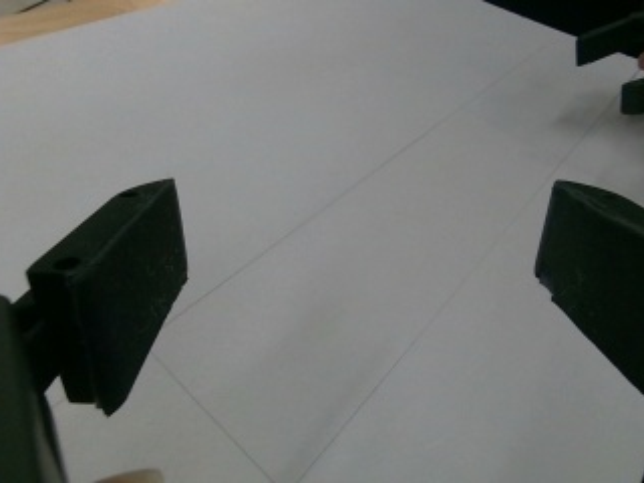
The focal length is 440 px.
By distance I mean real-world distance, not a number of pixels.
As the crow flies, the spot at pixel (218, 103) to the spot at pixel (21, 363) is 0.301 meters.
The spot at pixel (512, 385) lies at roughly 0.201 meters from the camera.
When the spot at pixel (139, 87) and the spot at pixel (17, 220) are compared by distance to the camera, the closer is the spot at pixel (17, 220).
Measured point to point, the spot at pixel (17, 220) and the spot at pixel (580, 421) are 0.298 meters apart.
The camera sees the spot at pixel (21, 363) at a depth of 0.056 meters.
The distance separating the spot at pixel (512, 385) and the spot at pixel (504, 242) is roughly 0.095 meters.
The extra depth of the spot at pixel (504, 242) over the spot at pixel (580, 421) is 0.072 meters.
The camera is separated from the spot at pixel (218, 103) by 0.330 meters.
